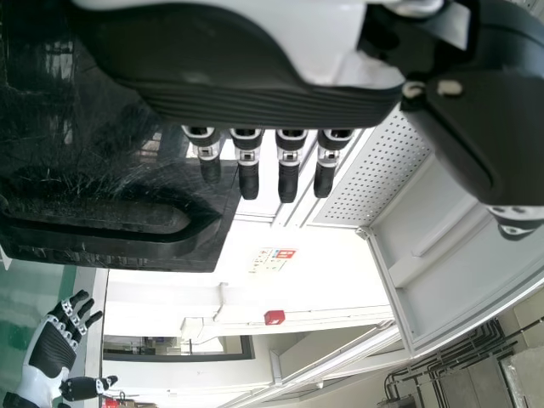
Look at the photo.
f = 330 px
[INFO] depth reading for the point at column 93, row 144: 21.1 cm
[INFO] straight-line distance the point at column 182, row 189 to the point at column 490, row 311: 71.6 cm
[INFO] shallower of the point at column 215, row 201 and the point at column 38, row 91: The point at column 38, row 91
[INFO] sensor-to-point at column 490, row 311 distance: 63.0 cm
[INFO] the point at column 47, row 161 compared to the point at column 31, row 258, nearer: The point at column 47, row 161
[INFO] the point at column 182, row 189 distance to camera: 25.8 cm
